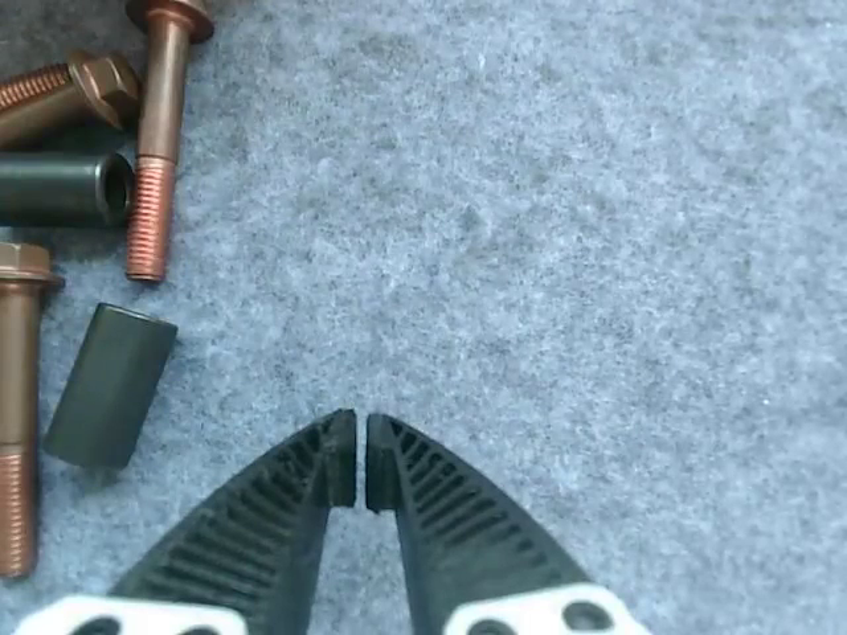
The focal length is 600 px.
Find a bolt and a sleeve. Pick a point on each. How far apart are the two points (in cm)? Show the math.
Bolt: pixel (158, 132), depth ≈ 14.5 cm
Sleeve: pixel (113, 384), depth ≈ 13.8 cm
Gap in the image plane ≈ 6.0 cm
Depth gap = 14.5 − 13.8 = 0.7 cm
Straight-line distance = √(gap in the image plane² + depth gap²) = √(6.0² + 0.7²) = 6.0 cm
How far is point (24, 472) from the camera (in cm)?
14.1
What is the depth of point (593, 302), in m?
0.148
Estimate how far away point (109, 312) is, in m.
0.138
